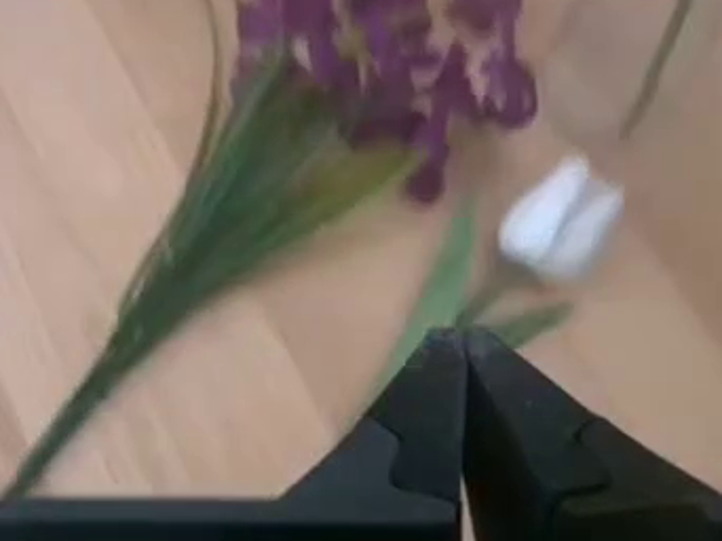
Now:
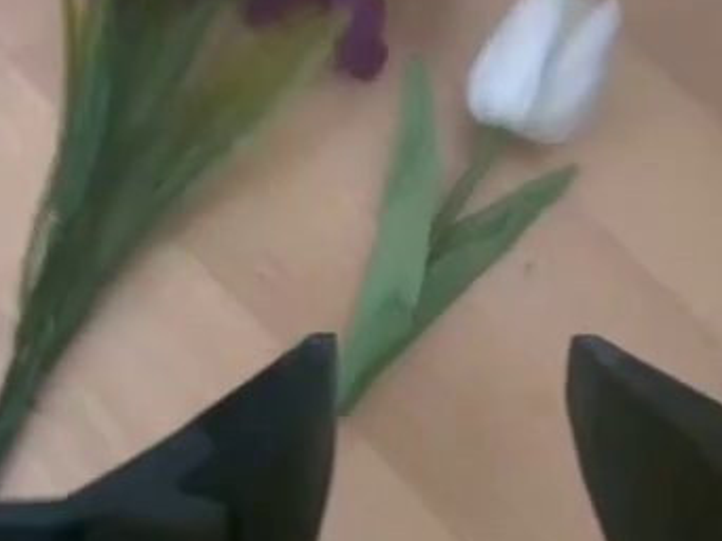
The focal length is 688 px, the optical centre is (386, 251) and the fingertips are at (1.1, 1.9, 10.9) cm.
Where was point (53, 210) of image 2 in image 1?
[163, 249]
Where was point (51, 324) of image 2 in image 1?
[138, 335]
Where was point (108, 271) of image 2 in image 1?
[193, 303]
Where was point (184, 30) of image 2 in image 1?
[301, 139]
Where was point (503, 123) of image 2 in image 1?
[521, 261]
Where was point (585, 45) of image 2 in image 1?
[594, 218]
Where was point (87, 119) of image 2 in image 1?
[215, 184]
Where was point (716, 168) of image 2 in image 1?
[679, 331]
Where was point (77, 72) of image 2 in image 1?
[211, 149]
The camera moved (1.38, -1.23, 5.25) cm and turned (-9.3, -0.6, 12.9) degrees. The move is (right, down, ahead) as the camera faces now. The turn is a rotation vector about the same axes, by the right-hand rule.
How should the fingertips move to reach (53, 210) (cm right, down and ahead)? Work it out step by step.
Same point in image 1: (163, 249)
Lens distortion: small
Without the rotation = (163, 249) rotated by (9.3, 0.6, -12.9) degrees = (162, 187)
Disparity in x = 162 - 53 = 109 px
Pixels from centre = 162 - 386 = -224 px
Depth = (focal length * move right - pixels from centre * move ahead) / disparity = (688 * 1.38 - (-224) * 5.25) / 109 = (949.44 - (-1176)) / 109 = 2125.44 / 109 = 19.5 cm
Right of the camera = (x - centre x) * depth / focal length = (53 - 386) * 19.5 / 688 = -9.4 cm
Down from the camera = (y - centre y) * depth / focal length = (210 - 251) * 19.5 / 688 = -1.2 cm
From the fingertips = (right, down, depth) - fingertips = (-9.4, -1.2, 19.5) - (1.1, 1.9, 10.9) = (-10.5, -3.1, 8.6) cm
Would the fingertips close on that exact spot? no
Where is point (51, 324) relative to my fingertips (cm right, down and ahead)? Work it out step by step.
Same point in image 1: (138, 335)
Lens distortion: small
Without the rotation = (138, 335) rotated by (9.3, 0.6, -12.9) degrees = (161, 275)
Disparity in x = 161 - 51 = 110 px
Pixels from centre = 161 - 386 = -225 px
Depth = (focal length * move right - pixels from centre * move ahead) / disparity = (688 * 1.38 - (-225) * 5.25) / 110 = (949.44 - (-1181.25)) / 110 = 2130.69 / 110 = 19.4 cm
Right of the camera = (x - centre x) * depth / focal length = (51 - 386) * 19.4 / 688 = -9.4 cm
Down from the camera = (y - centre y) * depth / focal length = (324 - 251) * 19.4 / 688 = 2.1 cm
From the fingertips = (right, down, depth) - fingertips = (-9.4, 2.1, 19.4) - (1.1, 1.9, 10.9) = (-10.5, 0.2, 8.5) cm
Would the fingertips close on that exact spot? no
